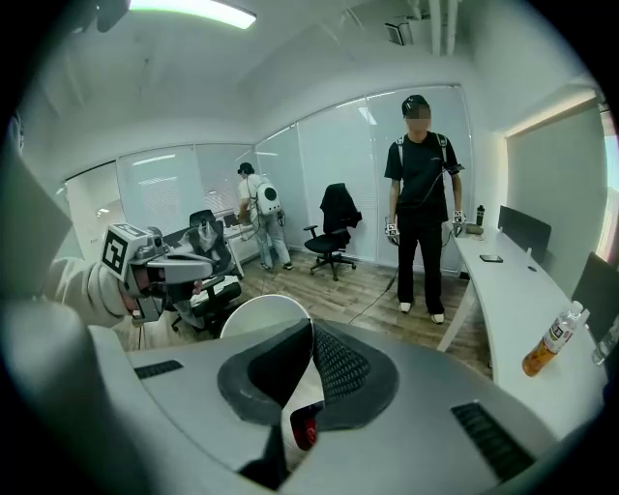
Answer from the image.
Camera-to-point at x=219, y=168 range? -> 2.10 meters
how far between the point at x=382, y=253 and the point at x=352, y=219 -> 0.66 meters
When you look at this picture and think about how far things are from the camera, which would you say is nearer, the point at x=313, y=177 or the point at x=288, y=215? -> The point at x=313, y=177
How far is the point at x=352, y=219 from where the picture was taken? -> 1.81 meters
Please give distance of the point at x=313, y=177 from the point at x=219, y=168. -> 1.68 meters
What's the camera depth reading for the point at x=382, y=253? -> 1.94 meters
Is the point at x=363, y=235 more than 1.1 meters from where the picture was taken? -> Yes
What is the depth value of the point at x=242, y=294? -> 1.81 meters
